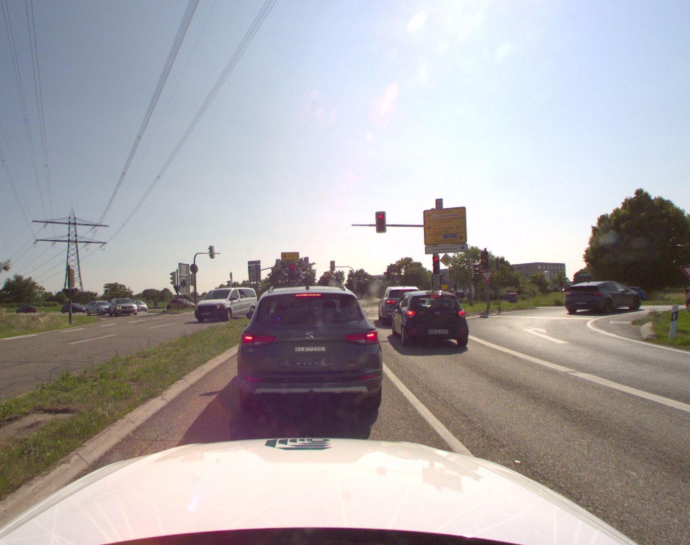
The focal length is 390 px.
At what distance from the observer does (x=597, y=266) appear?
44308 mm

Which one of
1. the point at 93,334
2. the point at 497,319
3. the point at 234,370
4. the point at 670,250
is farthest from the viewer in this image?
the point at 670,250

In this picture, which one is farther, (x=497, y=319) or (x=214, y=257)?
(x=214, y=257)

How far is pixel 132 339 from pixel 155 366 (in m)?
7.07

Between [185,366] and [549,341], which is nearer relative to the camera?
[185,366]

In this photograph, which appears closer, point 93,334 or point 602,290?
point 93,334

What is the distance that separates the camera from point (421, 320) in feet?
34.6

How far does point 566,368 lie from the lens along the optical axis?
26.1 ft

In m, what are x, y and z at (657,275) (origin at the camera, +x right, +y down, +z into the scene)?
(28.03, 0.39, 40.46)

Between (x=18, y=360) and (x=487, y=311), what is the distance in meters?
21.2

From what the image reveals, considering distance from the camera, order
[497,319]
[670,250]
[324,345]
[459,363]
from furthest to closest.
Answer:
[670,250] > [497,319] > [459,363] > [324,345]

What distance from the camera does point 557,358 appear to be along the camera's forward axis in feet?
29.5

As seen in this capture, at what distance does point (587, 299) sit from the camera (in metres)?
20.7

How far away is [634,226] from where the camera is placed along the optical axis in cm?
4065

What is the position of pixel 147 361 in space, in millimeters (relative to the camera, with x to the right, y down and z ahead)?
(-3984, 1762, 7331)

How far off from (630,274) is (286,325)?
45486 mm

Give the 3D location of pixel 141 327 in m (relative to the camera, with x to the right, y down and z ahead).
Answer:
(-9.67, 2.58, 17.29)

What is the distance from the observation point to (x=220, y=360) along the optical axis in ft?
26.8

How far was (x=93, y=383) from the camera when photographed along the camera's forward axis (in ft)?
17.8

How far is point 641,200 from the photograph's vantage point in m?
42.3

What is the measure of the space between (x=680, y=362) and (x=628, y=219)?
129ft

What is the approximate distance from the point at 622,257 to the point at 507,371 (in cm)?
4130

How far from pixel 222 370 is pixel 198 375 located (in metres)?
0.65
